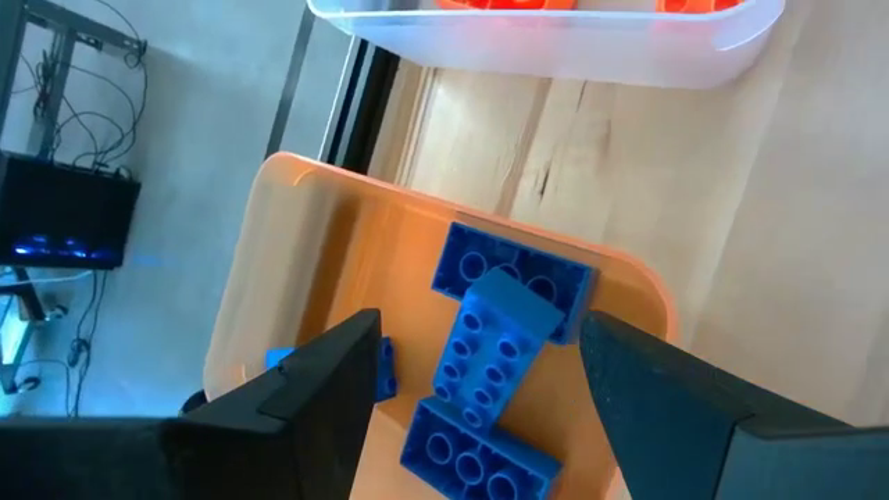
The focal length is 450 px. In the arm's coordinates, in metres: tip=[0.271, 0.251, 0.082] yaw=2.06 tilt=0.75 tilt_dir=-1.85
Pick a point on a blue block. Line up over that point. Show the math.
Blue block: at (474, 464)
Spot straight below the gripper: (559, 328)
Offset right in the picture ≈ -0.051 m
Offset up in the picture ≈ -0.059 m
Picture right, in the arm's axes = (cos(yaw), sin(yaw)) = (cos(2.06), sin(2.06)) = (-0.470, 0.883)
Picture up, in the arm's axes = (-sin(yaw), cos(yaw)) = (-0.883, -0.470)
Move = offset right * picture right + offset up * picture up = -0.051 * (-0.470, 0.883) + (-0.059) * (-0.883, -0.470) = (0.076, -0.017) m
Target = tip + move = (0.271, 0.251) + (0.076, -0.017) = (0.347, 0.234) m
Length of the move = sqrt(0.076^2 + (-0.017)^2) = 0.078 m
Lined up to begin with (within 0.02 m)? 0.078 >= 0.02, so no
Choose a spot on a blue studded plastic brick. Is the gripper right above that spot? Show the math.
Blue studded plastic brick: at (507, 321)
Spot straight below the gripper: (559, 328)
Offset right in the picture ≈ -0.016 m
Offset up in the picture ≈ 0.002 m
Picture right, in the arm's axes = (cos(yaw), sin(yaw)) = (cos(2.06), sin(2.06)) = (-0.470, 0.883)
Picture up, in the arm's axes = (-sin(yaw), cos(yaw)) = (-0.883, -0.470)
Move = offset right * picture right + offset up * picture up = -0.016 * (-0.470, 0.883) + 0.002 * (-0.883, -0.470) = (0.006, -0.015) m
Target = tip + move = (0.271, 0.251) + (0.006, -0.015) = (0.277, 0.236) m
Length of the move = sqrt(0.006^2 + (-0.015)^2) = 0.016 m
Lined up (within 0.02 m)? 0.016 < 0.02, so yes
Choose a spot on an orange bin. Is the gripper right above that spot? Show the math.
Orange bin: at (343, 234)
Spot straight below the gripper: (559, 328)
Offset right in the picture ≈ -0.137 m
Offset up in the picture ≈ 0.051 m
Picture right, in the arm's axes = (cos(yaw), sin(yaw)) = (cos(2.06), sin(2.06)) = (-0.470, 0.883)
Picture up, in the arm's axes = (-sin(yaw), cos(yaw)) = (-0.883, -0.470)
Move = offset right * picture right + offset up * picture up = -0.137 * (-0.470, 0.883) + 0.051 * (-0.883, -0.470) = (0.019, -0.145) m
Target = tip + move = (0.271, 0.251) + (0.019, -0.145) = (0.290, 0.106) m
Length of the move = sqrt(0.019^2 + (-0.145)^2) = 0.146 m
Lined up (within 0.02 m)? 0.146 >= 0.02, so no
